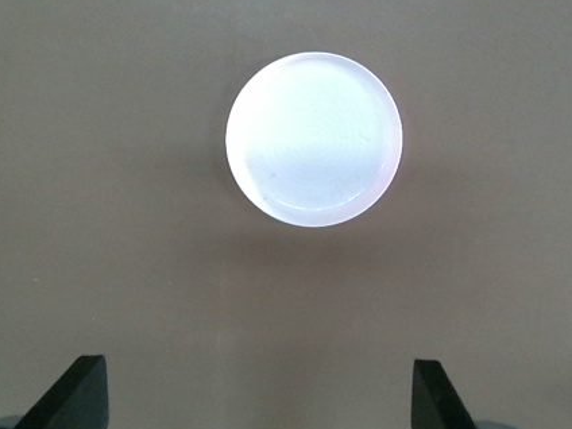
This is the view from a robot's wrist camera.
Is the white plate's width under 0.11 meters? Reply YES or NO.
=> NO
